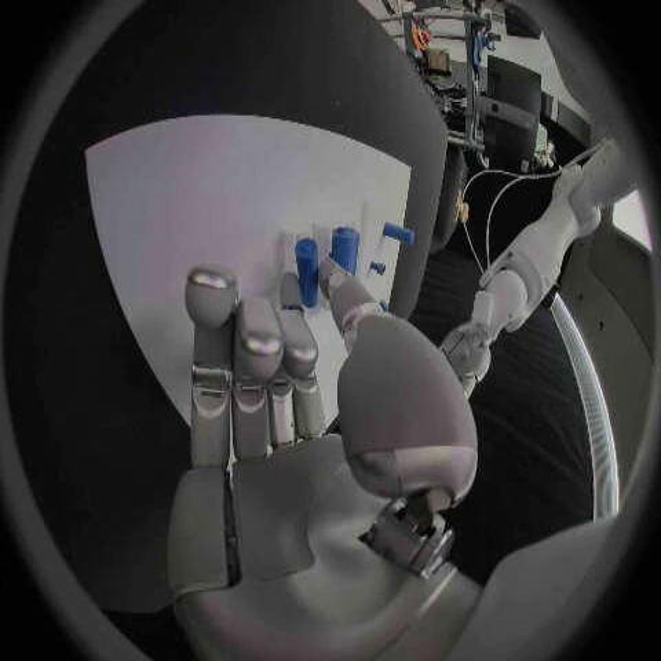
Depth estimate for point (255, 218), please. Write numbers in words. four inches
I'm wondering how far point (164, 298) is from point (338, 344). Write numbers in words. nine inches
What distance separates point (159, 333) from the camera? Write numbers in words. three inches
